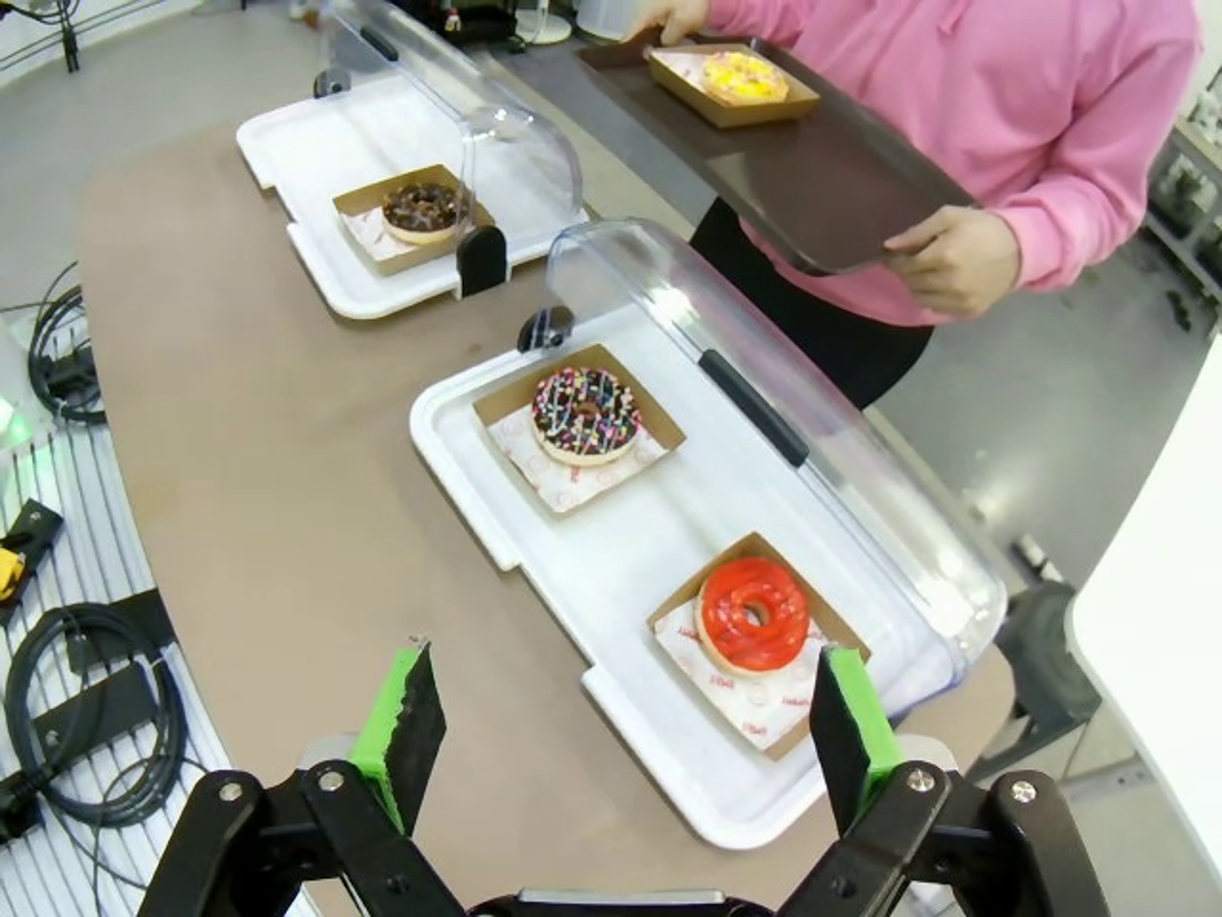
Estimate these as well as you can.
Suppose the wrist-camera picture is spun 180 degrees. Of the sprinkled donut at (x=587, y=415) or the red-glazed donut at (x=753, y=587), which ends up closer to the image's bottom?
A: the sprinkled donut B: the red-glazed donut
=> A
For a grab at the centre of this view, which way would the grab be too far relative to the cardboard box at (x=358, y=201), right or left?
A: left B: right
=> B
